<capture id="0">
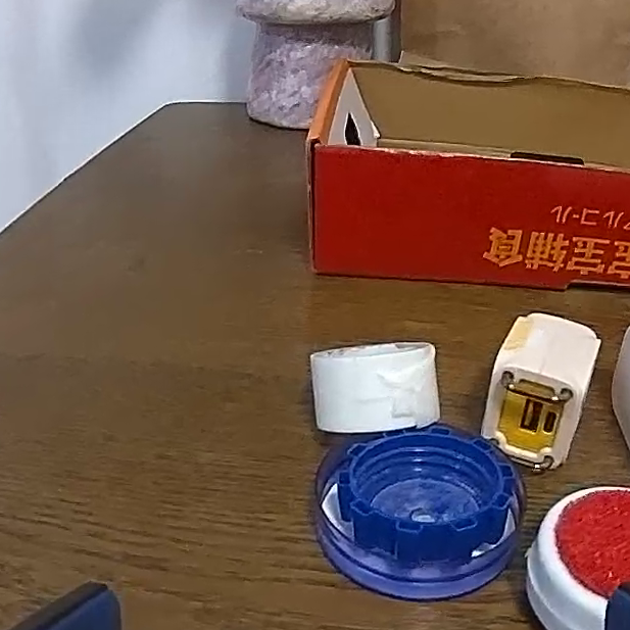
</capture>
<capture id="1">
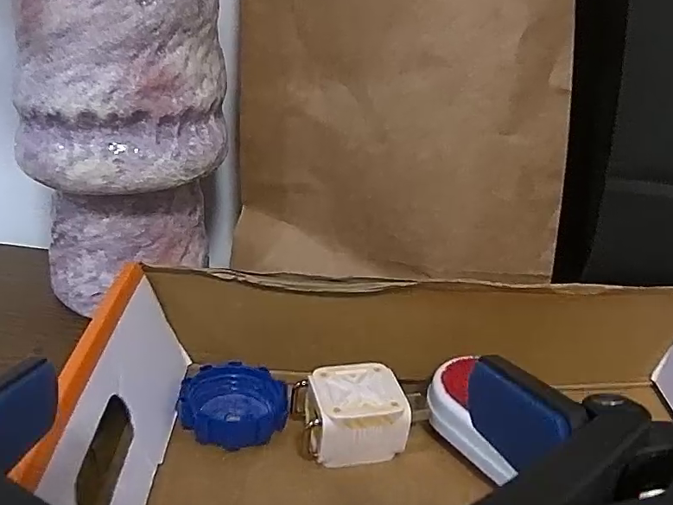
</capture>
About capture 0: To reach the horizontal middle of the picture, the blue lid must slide left.
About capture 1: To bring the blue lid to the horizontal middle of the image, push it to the right.
